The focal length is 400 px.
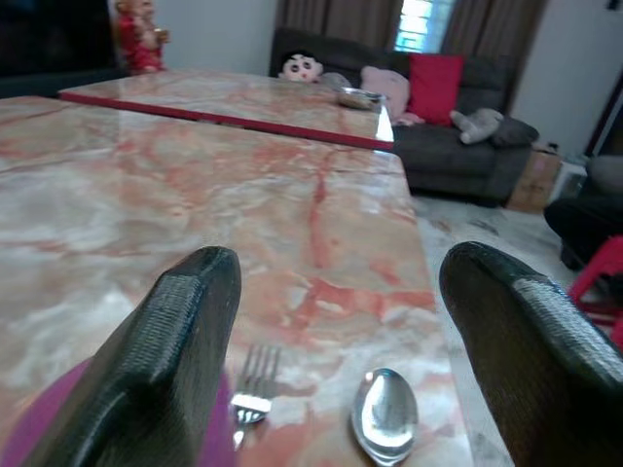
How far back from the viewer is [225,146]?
0.747 meters

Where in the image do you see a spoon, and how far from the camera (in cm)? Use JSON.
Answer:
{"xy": [386, 423], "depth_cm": 24.0}

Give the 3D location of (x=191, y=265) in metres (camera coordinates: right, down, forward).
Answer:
(-0.026, 0.007, 0.081)

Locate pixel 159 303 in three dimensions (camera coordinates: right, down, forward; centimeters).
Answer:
(-2.6, 1.2, 6.6)

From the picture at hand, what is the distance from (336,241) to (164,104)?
734 mm

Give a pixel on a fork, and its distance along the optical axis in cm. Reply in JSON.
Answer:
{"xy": [255, 384], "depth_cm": 26.5}

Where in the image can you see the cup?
[34, 439]

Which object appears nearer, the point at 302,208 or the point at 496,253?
the point at 496,253

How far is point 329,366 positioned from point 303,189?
349mm

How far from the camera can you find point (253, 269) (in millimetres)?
390

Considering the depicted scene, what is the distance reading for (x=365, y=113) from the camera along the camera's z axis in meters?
1.218

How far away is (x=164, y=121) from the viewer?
2.825ft

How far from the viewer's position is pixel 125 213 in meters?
0.458

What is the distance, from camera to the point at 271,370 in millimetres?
278

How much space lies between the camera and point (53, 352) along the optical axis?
26.9 cm

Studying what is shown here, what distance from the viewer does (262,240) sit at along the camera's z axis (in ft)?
1.453

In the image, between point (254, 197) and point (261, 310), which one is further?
point (254, 197)

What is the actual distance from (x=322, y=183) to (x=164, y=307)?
1.883 ft

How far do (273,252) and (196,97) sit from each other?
844 millimetres

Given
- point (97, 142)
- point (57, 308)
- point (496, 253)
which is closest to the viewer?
point (496, 253)
